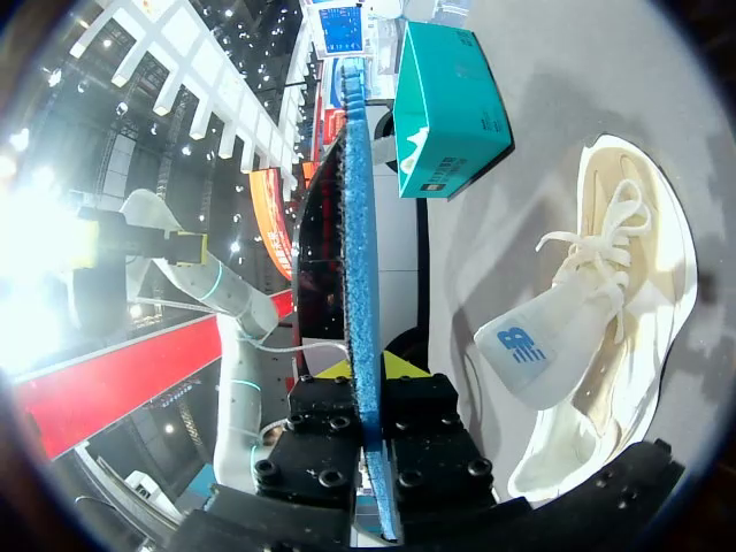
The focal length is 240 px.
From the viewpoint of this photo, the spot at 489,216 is 42 cm away.
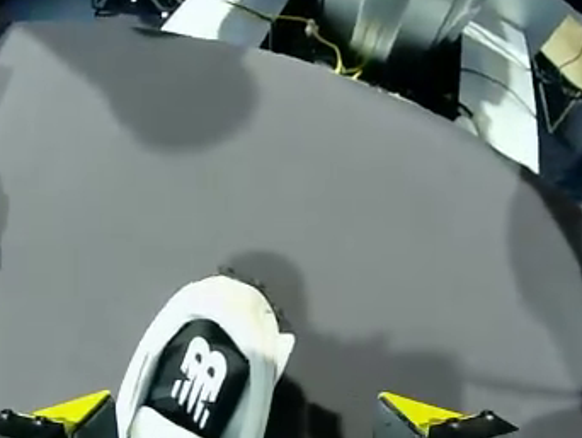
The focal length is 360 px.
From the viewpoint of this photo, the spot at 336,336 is 27 cm away.
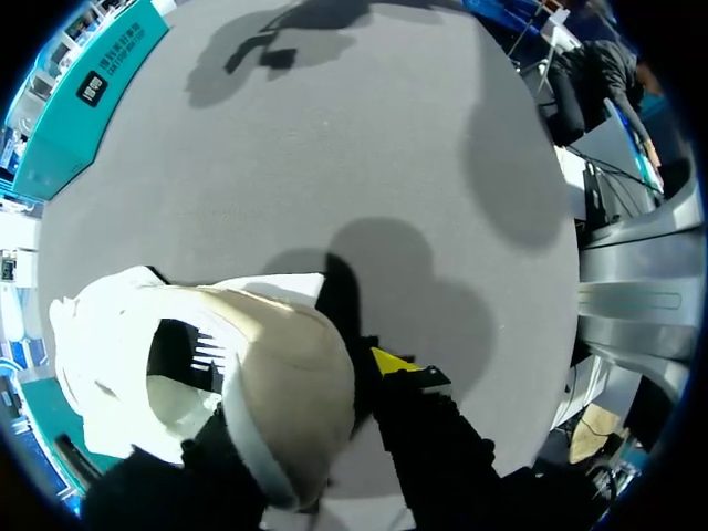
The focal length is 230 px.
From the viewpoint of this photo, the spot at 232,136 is 16 cm away.
